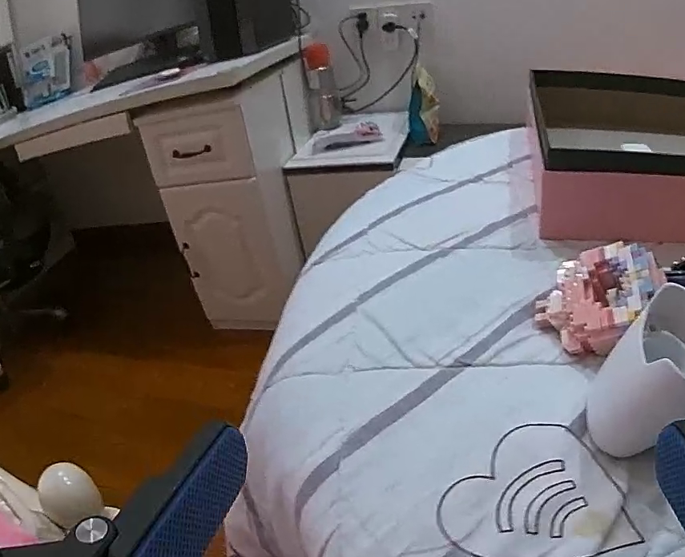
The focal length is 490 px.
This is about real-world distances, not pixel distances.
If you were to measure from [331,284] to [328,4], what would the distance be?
1.34 m

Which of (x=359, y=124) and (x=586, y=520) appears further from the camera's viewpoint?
(x=359, y=124)

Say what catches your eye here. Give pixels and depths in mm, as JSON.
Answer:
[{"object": "white holder", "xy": [659, 380], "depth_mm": 130}, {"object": "white desk", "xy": [139, 115], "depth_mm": 1092}, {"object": "round bed", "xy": [443, 364], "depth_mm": 211}]

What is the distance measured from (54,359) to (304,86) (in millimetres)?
1231

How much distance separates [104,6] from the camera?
133.2 cm

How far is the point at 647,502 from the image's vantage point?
0.434 feet

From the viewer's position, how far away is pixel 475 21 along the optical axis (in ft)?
4.09

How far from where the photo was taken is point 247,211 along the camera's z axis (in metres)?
1.18

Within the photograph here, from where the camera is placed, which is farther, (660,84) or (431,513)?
(660,84)

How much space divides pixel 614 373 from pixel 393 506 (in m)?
0.09

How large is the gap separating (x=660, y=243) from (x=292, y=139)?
1.16m

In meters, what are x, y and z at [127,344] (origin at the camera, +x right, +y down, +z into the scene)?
(-0.713, 0.208, 1.506)

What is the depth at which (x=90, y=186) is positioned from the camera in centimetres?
204.3

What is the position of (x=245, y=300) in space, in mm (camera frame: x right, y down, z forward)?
(-271, 59, 1358)

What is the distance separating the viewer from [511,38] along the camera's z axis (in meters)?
1.24

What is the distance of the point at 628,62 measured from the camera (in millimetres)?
1169

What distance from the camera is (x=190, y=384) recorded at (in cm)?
131.0
